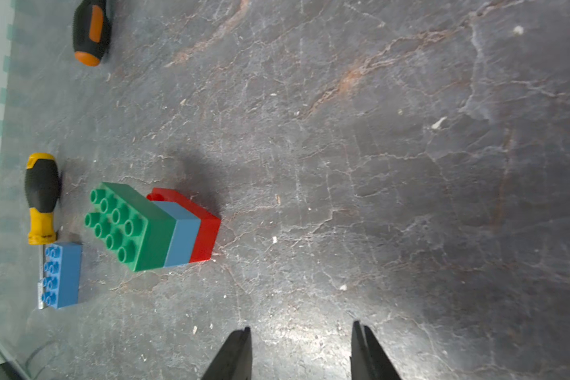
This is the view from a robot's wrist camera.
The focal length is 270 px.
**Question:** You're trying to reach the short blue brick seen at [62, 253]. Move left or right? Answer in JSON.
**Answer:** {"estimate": "left"}

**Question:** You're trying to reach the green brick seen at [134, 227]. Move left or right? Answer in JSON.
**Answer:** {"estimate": "left"}

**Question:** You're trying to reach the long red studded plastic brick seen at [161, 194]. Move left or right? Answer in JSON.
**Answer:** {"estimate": "left"}

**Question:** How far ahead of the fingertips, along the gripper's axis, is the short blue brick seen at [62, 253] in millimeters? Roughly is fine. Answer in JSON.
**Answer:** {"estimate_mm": 185}

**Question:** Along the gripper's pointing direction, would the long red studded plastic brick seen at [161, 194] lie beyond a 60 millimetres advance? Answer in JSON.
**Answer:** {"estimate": true}

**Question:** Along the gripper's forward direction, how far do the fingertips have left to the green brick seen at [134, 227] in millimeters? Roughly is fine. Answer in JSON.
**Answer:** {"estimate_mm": 78}

